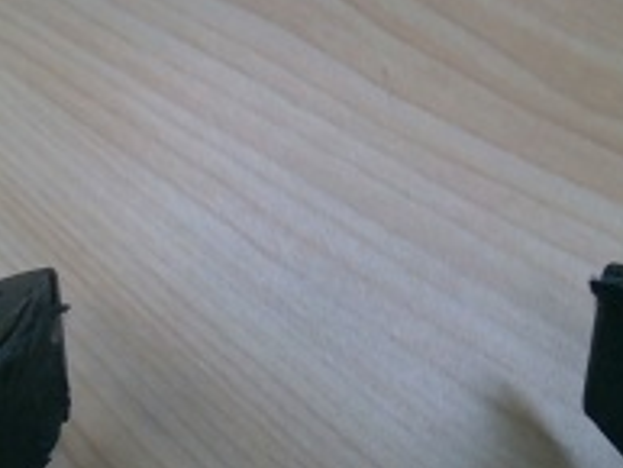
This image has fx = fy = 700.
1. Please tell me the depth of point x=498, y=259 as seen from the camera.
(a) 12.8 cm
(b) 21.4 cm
a
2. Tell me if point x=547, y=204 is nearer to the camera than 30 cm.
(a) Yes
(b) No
a
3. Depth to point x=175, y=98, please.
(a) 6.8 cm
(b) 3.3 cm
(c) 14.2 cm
c
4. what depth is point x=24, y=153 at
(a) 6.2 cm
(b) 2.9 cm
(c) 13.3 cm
c
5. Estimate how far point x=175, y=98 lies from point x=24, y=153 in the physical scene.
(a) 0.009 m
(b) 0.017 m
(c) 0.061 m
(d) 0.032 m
d
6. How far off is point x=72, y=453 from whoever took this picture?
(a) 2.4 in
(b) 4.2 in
b
